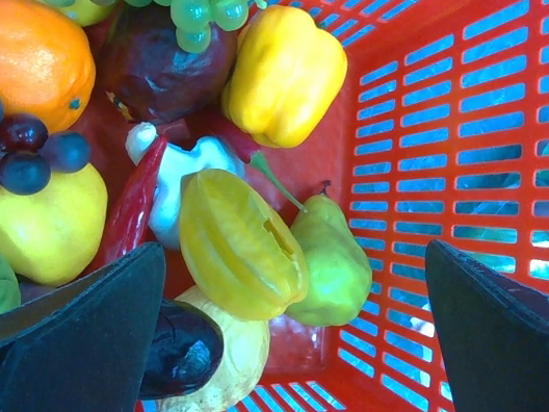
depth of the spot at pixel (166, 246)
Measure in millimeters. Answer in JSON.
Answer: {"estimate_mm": 286}
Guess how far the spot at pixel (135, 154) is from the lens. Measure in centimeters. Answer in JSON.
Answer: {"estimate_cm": 27.0}
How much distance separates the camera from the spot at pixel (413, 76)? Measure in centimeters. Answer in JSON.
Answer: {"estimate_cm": 30.1}
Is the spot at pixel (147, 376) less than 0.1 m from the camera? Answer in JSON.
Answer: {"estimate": false}
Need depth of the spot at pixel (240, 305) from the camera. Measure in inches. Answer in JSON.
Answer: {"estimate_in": 9.9}
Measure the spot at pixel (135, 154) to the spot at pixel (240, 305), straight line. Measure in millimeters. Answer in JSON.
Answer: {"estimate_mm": 108}
